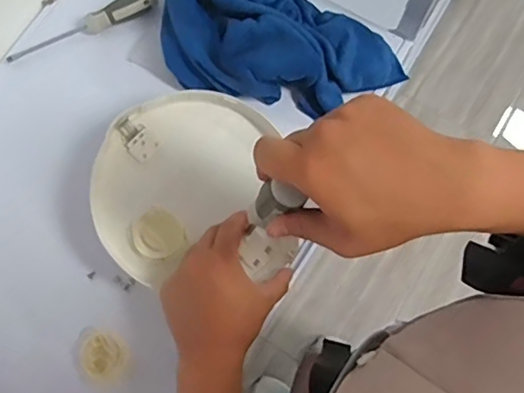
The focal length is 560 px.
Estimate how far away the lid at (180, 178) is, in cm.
58.4
